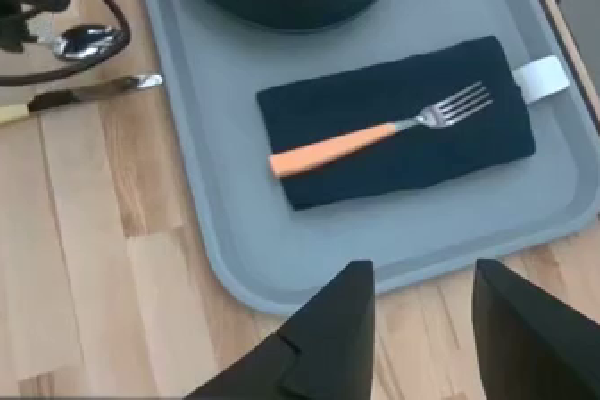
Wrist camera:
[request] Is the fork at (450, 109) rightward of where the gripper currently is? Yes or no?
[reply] yes
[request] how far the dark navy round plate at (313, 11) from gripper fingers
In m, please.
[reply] around 0.422m
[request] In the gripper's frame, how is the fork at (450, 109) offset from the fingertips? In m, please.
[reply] right by 0.064m, then down by 0.068m, then forward by 0.414m
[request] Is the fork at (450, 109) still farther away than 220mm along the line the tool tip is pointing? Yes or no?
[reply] yes
